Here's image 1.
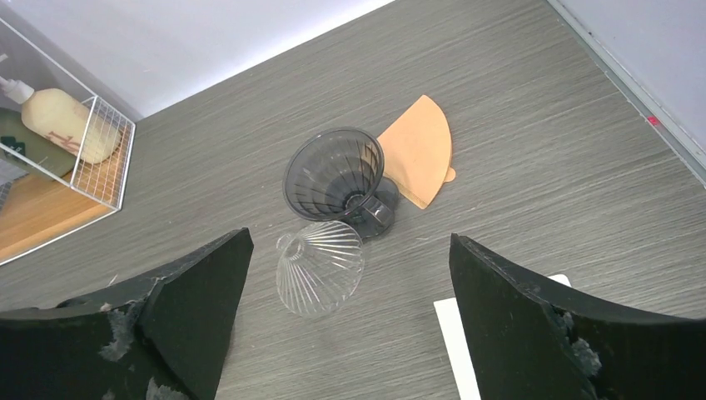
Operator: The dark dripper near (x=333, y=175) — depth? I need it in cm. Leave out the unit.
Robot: 40.1
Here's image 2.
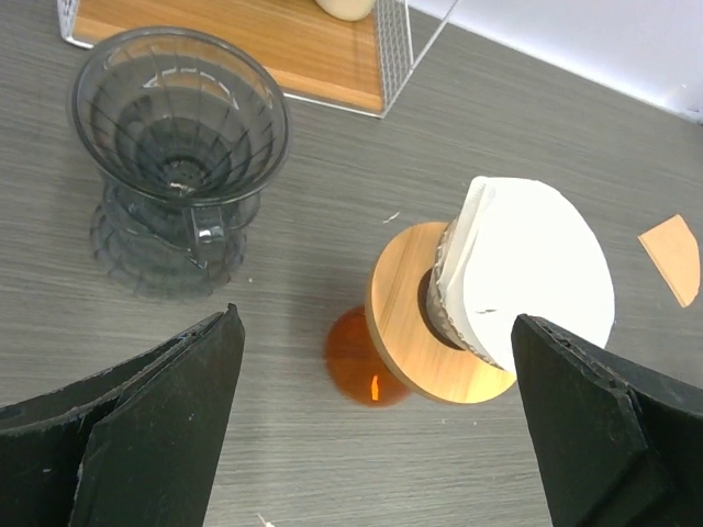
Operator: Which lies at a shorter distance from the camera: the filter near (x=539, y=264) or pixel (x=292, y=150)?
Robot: filter near (x=539, y=264)
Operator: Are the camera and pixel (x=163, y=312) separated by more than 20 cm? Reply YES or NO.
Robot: YES
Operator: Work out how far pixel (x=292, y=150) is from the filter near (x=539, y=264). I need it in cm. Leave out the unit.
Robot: 30.4
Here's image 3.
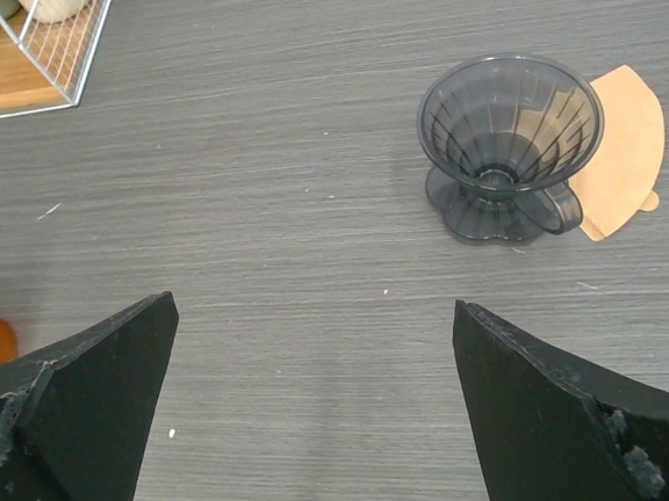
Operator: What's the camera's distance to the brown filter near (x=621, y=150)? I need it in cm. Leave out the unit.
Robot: 36.8
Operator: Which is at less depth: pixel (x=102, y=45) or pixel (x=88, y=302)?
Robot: pixel (x=88, y=302)
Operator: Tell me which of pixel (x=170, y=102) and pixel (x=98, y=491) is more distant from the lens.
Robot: pixel (x=170, y=102)
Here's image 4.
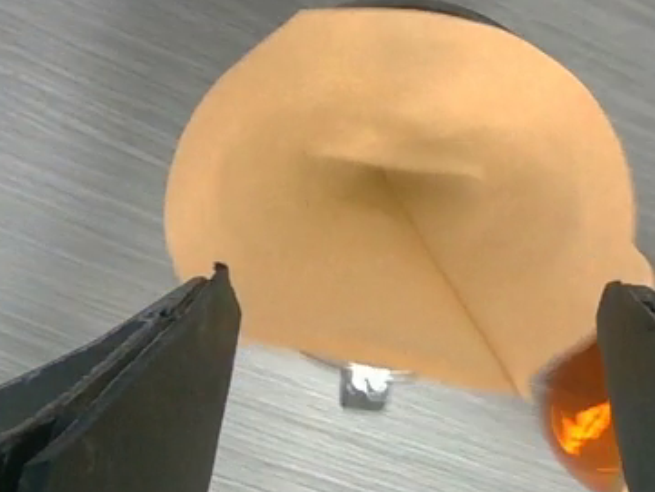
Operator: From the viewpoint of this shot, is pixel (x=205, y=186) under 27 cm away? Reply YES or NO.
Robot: YES
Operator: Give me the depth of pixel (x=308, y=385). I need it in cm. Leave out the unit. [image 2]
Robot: 39.2
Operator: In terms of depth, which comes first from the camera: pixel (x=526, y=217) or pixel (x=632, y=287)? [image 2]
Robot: pixel (x=526, y=217)
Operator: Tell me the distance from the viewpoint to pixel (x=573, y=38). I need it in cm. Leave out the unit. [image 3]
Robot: 42.9
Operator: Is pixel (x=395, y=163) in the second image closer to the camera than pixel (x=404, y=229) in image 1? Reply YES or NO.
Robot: NO
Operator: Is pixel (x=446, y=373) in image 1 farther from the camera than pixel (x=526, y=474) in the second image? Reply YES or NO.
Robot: NO
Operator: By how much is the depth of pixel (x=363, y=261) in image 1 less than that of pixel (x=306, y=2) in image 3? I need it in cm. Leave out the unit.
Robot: 12.8
